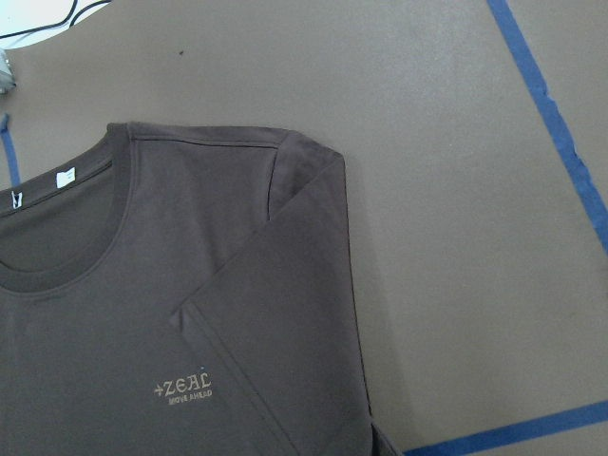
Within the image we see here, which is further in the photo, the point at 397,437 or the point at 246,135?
the point at 246,135

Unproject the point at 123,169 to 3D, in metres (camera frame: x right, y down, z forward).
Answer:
(-0.144, -0.045, 0.349)

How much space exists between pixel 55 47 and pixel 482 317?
0.408 metres

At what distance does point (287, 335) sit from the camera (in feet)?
0.957

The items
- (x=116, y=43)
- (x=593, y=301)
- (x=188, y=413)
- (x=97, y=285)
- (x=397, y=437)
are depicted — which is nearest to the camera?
(x=593, y=301)

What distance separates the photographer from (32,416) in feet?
1.136

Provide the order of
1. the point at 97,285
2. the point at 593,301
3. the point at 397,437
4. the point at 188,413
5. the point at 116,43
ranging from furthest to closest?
the point at 116,43, the point at 97,285, the point at 188,413, the point at 397,437, the point at 593,301

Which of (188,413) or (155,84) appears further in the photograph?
(155,84)

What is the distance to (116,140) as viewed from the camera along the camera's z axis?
352 millimetres

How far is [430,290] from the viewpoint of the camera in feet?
0.882

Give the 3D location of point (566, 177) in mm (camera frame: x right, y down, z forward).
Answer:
(151, -29, 254)

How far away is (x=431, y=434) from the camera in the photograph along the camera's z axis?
0.849 ft

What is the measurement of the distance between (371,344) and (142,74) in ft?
0.904

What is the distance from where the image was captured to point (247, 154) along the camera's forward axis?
318 mm

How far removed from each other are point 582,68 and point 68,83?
1.272 feet

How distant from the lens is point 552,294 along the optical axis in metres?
0.248

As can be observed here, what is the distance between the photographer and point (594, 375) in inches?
9.35

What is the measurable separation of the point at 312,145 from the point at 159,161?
0.408 ft

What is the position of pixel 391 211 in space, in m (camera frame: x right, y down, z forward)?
(0.056, -0.010, 0.282)

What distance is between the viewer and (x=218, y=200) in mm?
320

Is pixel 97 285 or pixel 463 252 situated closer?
pixel 463 252

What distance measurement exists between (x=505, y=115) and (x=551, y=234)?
0.076 metres

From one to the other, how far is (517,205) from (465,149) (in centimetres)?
4.6
